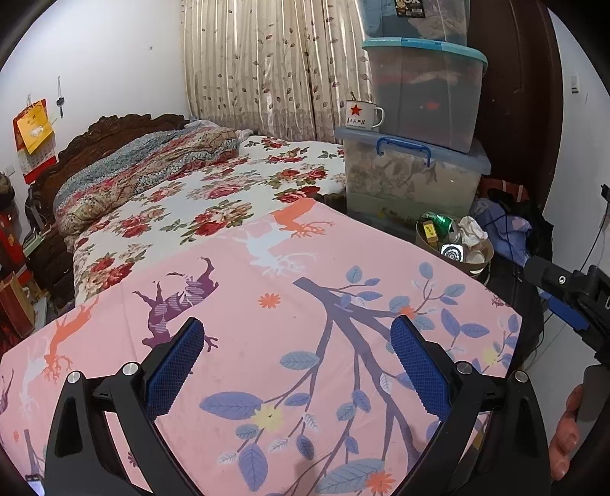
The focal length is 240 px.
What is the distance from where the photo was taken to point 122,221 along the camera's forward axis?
33.41 inches

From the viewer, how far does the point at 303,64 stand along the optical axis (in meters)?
1.094

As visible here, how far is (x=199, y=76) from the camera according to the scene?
1603 mm

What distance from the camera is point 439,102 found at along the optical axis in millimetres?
451

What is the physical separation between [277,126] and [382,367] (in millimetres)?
1714

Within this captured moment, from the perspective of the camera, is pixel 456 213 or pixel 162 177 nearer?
pixel 456 213

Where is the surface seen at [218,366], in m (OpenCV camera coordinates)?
(-0.102, 0.138, 0.260)

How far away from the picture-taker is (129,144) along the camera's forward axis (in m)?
1.494

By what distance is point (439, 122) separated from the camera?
48.7 cm

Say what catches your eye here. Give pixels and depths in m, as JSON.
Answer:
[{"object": "beige trash bin", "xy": [484, 263], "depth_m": 0.399}, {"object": "star-marked enamel mug", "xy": [362, 115], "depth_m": 0.566}, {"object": "pink leaf-patterned table cloth", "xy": [267, 343], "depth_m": 0.288}, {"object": "green can", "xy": [442, 221], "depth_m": 0.444}]

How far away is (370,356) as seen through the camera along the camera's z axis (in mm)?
263

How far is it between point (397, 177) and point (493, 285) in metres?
0.505

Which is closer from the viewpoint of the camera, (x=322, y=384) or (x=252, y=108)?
(x=322, y=384)

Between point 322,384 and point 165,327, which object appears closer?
point 322,384

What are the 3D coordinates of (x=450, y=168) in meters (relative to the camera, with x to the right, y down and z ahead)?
(0.392, -0.226, 0.483)

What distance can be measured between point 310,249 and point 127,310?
1.235 feet

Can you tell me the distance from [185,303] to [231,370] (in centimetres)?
15.6

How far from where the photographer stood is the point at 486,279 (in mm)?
627
